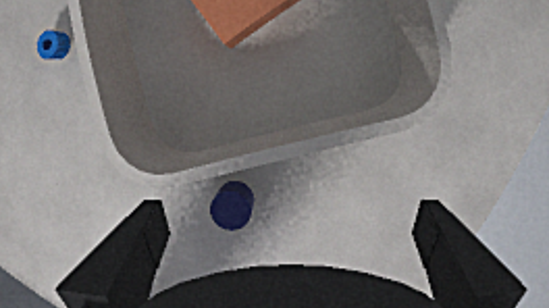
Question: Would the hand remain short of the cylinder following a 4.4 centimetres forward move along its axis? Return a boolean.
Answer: true

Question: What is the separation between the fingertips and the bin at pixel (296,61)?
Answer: about 15.6 centimetres

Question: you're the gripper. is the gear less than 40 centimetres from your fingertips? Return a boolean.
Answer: true

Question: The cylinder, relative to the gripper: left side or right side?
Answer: left

